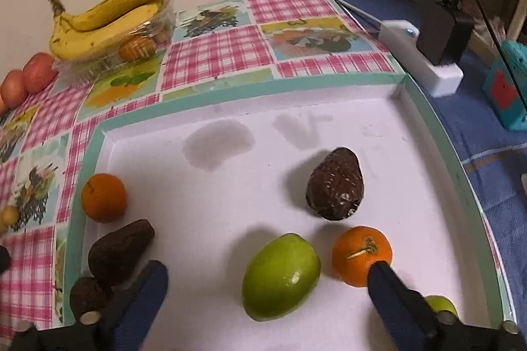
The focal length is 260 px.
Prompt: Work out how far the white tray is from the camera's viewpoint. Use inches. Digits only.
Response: 8.4

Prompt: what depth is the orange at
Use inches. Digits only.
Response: 5.2

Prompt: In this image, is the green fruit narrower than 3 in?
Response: Yes.

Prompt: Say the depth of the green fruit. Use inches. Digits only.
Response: 5.1

